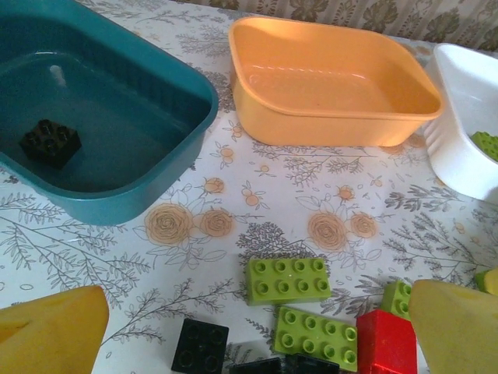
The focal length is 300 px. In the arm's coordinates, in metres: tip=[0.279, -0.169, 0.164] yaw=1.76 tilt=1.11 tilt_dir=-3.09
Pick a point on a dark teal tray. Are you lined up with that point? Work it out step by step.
Dark teal tray: pixel (141, 109)
Where the gripper would land if it went straight down: (208, 357)
Offset right in the picture ≈ -0.087 m
Offset up in the picture ≈ 0.230 m
Picture right, in the arm's axes = (cos(yaw), sin(yaw)) = (cos(1.76), sin(1.76)) = (-0.188, 0.982)
Picture up, in the arm's axes = (-sin(yaw), cos(yaw)) = (-0.982, -0.188)
Move = offset right × picture right + offset up × picture up = -0.087 × (-0.188, 0.982) + 0.230 × (-0.982, -0.188) = (-0.210, -0.129) m
Target = tip + move = (0.279, -0.169) + (-0.210, -0.129) = (0.069, -0.298) m
Distance to move = √((-0.210)² + (-0.129)²) = 0.246 m
Lined up (within 0.02 m)? 0.246 ≥ 0.02, so no
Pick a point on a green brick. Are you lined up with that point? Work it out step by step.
Green brick: pixel (322, 338)
Where the gripper would land if it went straight down: (208, 357)
Offset right in the picture ≈ 0.084 m
Offset up in the picture ≈ 0.014 m
Picture right, in the arm's axes = (cos(yaw), sin(yaw)) = (cos(1.76), sin(1.76)) = (-0.188, 0.982)
Picture up, in the arm's axes = (-sin(yaw), cos(yaw)) = (-0.982, -0.188)
Move = offset right × picture right + offset up × picture up = 0.084 × (-0.188, 0.982) + 0.014 × (-0.982, -0.188) = (-0.030, 0.080) m
Target = tip + move = (0.279, -0.169) + (-0.030, 0.080) = (0.249, -0.089) m
Distance to move = √((-0.030)² + 0.080²) = 0.085 m
Lined up (within 0.02 m)? 0.085 ≥ 0.02, so no
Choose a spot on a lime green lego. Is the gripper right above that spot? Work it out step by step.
Lime green lego: pixel (299, 280)
Where the gripper would land if it went straight down: (208, 357)
Offset right in the picture ≈ 0.066 m
Offset up in the picture ≈ 0.054 m
Picture right, in the arm's axes = (cos(yaw), sin(yaw)) = (cos(1.76), sin(1.76)) = (-0.188, 0.982)
Picture up, in the arm's axes = (-sin(yaw), cos(yaw)) = (-0.982, -0.188)
Move = offset right × picture right + offset up × picture up = 0.066 × (-0.188, 0.982) + 0.054 × (-0.982, -0.188) = (-0.065, 0.055) m
Target = tip + move = (0.279, -0.169) + (-0.065, 0.055) = (0.214, -0.114) m
Distance to move = √((-0.065)² + 0.055²) = 0.085 m
Lined up (within 0.02 m)? 0.085 ≥ 0.02, so no
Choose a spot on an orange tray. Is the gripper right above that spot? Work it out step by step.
Orange tray: pixel (313, 83)
Where the gripper would land if it went straight down: (208, 357)
Offset right in the picture ≈ 0.119 m
Offset up in the picture ≈ 0.329 m
Picture right, in the arm's axes = (cos(yaw), sin(yaw)) = (cos(1.76), sin(1.76)) = (-0.188, 0.982)
Picture up, in the arm's axes = (-sin(yaw), cos(yaw)) = (-0.982, -0.188)
Move = offset right × picture right + offset up × picture up = 0.119 × (-0.188, 0.982) + 0.329 × (-0.982, -0.188) = (-0.345, 0.055) m
Target = tip + move = (0.279, -0.169) + (-0.345, 0.055) = (-0.066, -0.114) m
Distance to move = √((-0.345)² + 0.055²) = 0.349 m
Lined up (within 0.02 m)? 0.349 ≥ 0.02, so no
